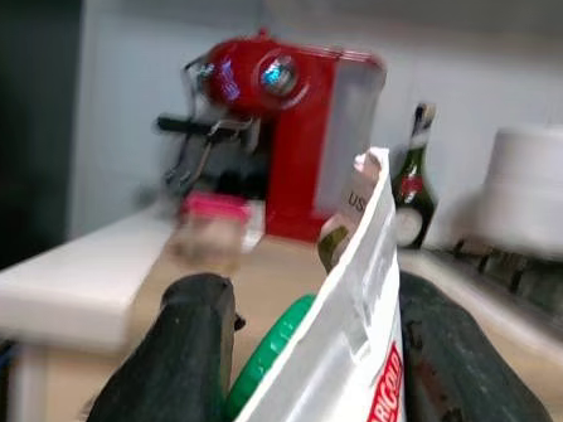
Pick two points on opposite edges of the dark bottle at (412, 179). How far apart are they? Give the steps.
Real size ≈ 19.1 cm
Opposite edges: (412, 130), (414, 247)
Apparent size = √((414 - 412)² + (247 - 130)²) = 117 px
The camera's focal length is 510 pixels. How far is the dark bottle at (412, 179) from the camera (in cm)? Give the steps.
Distance = focal length · real size / apparent size = 510 · 19.1 / 117 = 83.3 cm
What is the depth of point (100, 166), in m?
0.931
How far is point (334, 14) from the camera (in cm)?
88.0
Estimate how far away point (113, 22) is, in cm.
89.2
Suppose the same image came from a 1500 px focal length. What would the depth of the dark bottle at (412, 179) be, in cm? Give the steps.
Distance = focal length · real size / apparent size = 1500 · 19.1 / 117 = 244.9 cm
